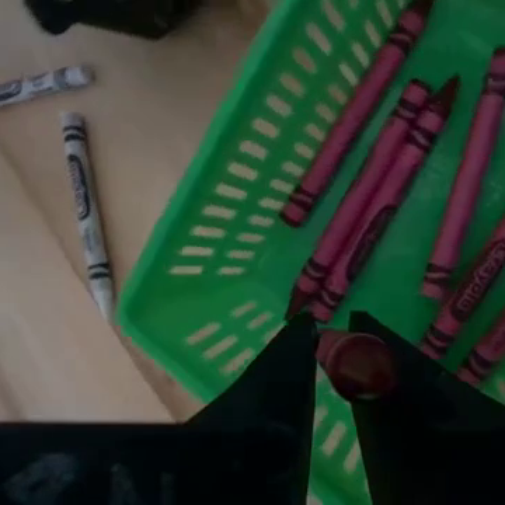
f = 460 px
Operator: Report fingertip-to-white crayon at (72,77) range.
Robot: approximately 16.6 cm
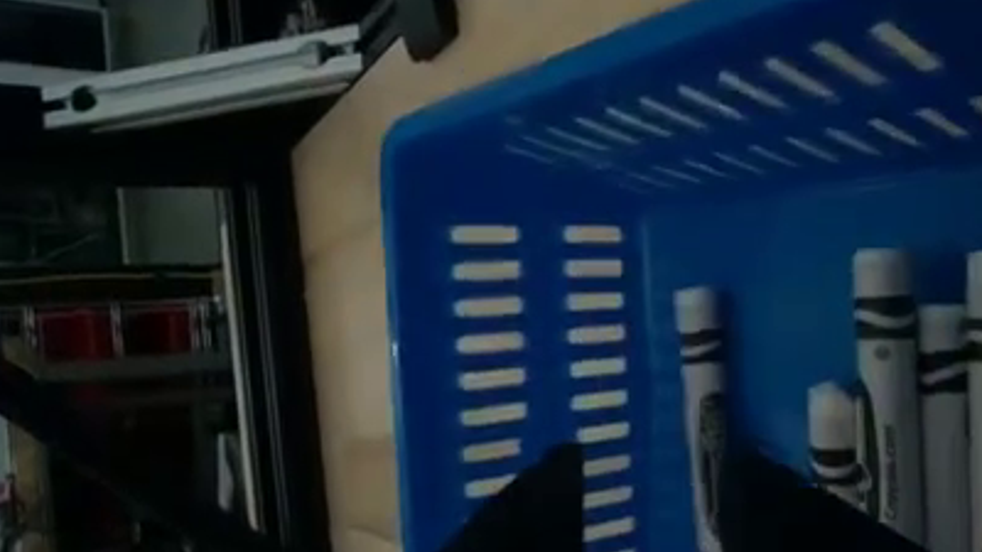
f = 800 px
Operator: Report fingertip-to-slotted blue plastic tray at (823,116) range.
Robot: approximately 5.6 cm
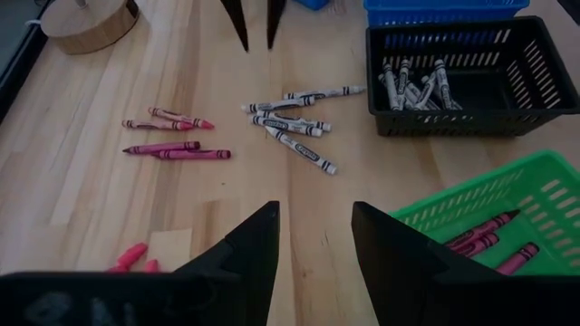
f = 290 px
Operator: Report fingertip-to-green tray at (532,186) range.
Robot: approximately 20.1 cm
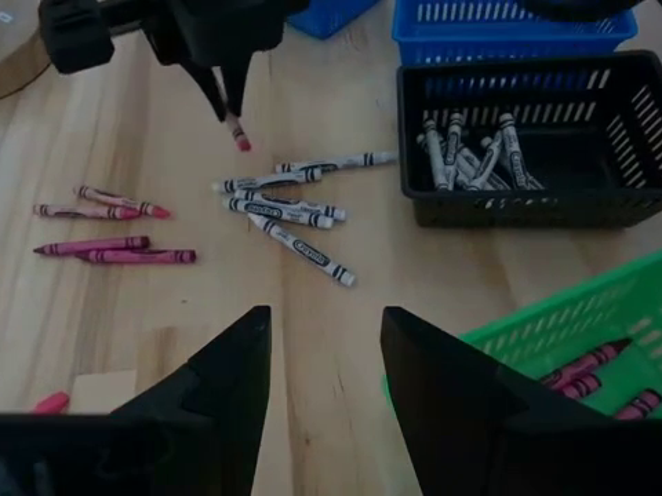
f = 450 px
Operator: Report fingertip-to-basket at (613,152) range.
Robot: approximately 28.7 cm
